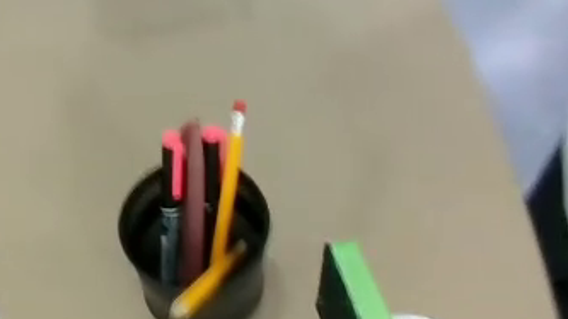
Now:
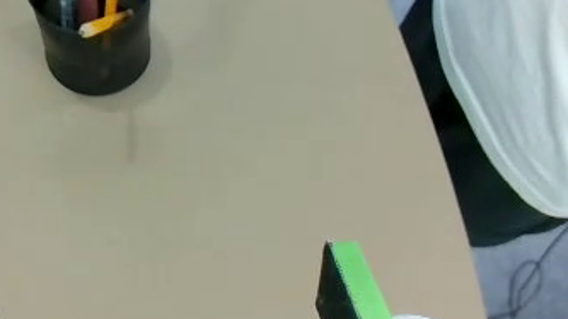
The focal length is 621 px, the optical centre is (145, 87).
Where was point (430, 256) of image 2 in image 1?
out of view
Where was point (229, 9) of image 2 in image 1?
[356, 243]
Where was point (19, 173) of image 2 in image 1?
out of view
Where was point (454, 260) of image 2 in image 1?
out of view
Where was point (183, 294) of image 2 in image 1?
out of view
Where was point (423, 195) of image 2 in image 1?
out of view
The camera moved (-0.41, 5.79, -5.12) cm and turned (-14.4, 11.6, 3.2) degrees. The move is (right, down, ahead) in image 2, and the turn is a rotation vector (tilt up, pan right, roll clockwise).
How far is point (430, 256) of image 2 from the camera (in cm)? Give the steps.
In image 1: out of view, so can't triangulate
Estimated depth ~ 41.1 cm
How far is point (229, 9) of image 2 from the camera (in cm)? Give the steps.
In image 1: (356, 243)
Lens distortion: too large to triangulate
Estimated depth ~ 49.3 cm
